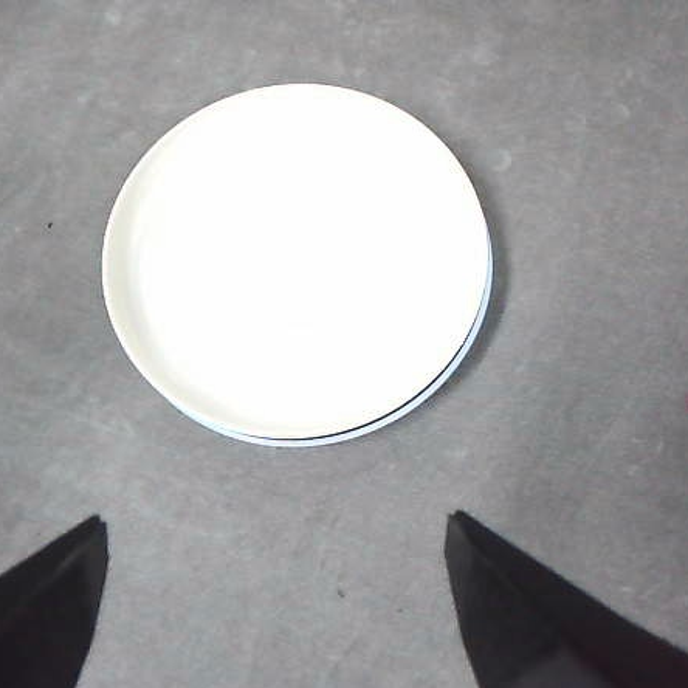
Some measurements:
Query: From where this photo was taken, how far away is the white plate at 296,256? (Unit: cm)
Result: About 40 centimeters from the camera.
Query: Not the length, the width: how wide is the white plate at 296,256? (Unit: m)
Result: Roughly 0.20 meters.
